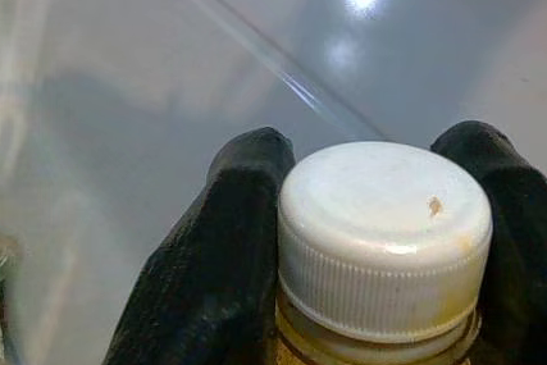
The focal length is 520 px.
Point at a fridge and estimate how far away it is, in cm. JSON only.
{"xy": [77, 62], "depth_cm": 38.2}
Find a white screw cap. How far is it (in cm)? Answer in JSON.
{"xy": [384, 224], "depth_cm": 6.3}
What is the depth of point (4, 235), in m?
0.45
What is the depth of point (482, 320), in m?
0.07
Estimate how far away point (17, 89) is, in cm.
43.7
